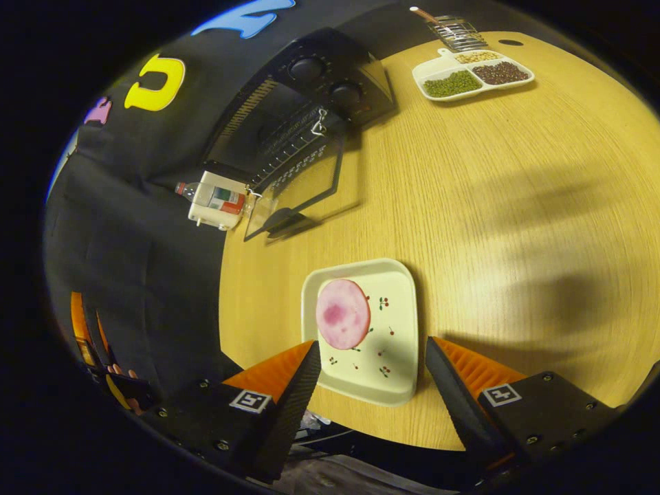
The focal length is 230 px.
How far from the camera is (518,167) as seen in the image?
113 millimetres

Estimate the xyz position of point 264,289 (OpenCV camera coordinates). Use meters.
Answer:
(-0.118, 0.083, 0.372)

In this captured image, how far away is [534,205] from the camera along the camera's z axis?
0.10m

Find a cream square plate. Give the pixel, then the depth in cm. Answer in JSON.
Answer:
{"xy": [401, 289], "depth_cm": 16.5}

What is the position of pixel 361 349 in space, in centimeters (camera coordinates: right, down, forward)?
(2.5, 10.5, 17.8)

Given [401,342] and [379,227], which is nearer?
[401,342]

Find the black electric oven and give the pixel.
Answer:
(302,89)

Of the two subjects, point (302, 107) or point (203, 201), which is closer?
point (302, 107)

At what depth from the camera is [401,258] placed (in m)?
0.18

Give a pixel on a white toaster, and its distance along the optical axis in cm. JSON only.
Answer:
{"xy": [207, 214], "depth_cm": 54.1}

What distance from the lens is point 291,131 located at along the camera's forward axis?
37.5cm

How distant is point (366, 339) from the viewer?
177mm

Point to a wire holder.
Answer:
(455, 29)

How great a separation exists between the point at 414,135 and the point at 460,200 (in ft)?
0.37

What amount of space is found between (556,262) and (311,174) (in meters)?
0.26

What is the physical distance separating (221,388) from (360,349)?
5.47 inches

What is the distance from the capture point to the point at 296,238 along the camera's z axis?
1.053 ft

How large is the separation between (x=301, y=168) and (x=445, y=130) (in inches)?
7.43

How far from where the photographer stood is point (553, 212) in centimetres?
8.9

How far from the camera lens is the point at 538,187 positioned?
98 millimetres

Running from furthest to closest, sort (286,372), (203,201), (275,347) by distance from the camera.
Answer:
(203,201)
(275,347)
(286,372)
